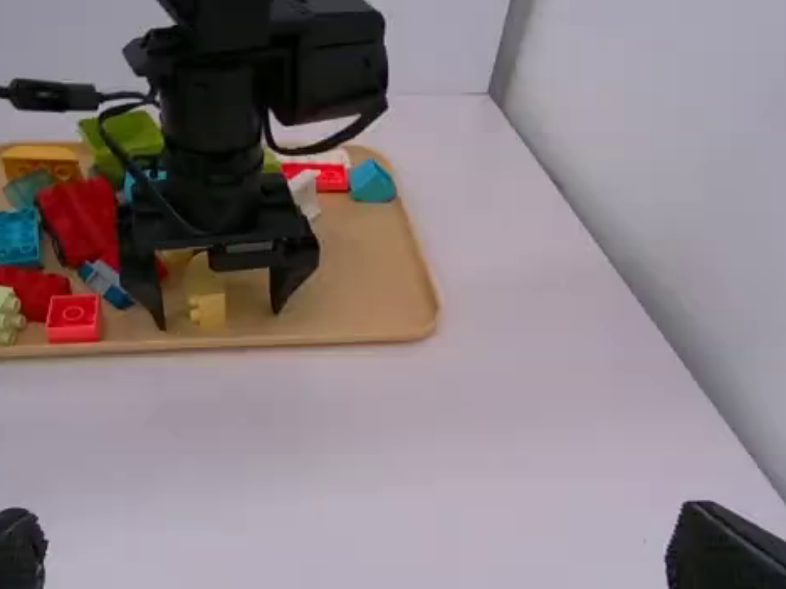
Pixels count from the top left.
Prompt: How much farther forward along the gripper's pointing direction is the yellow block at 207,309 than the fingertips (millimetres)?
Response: 345 millimetres

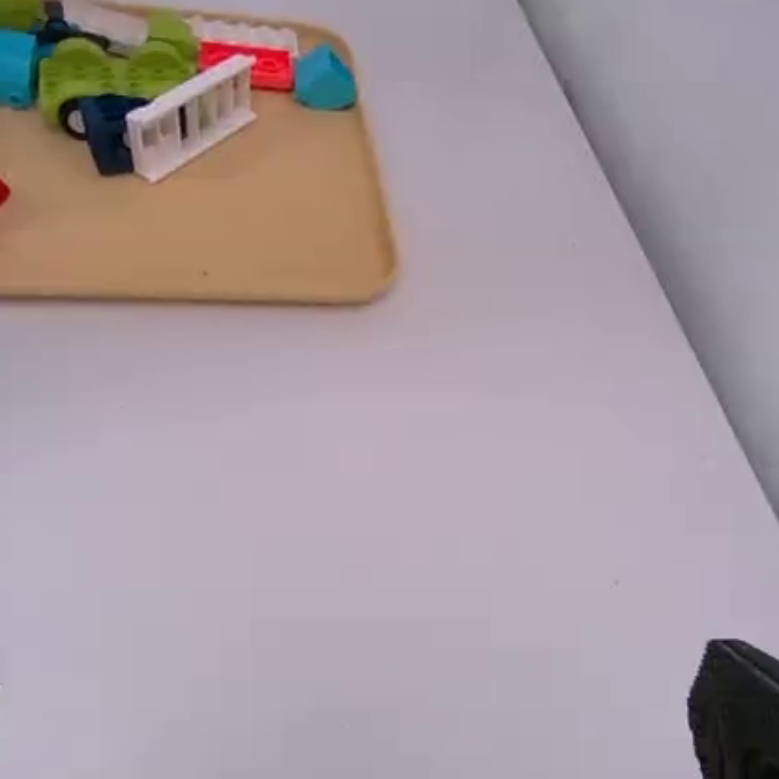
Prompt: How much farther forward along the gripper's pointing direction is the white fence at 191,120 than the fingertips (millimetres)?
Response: 406 millimetres

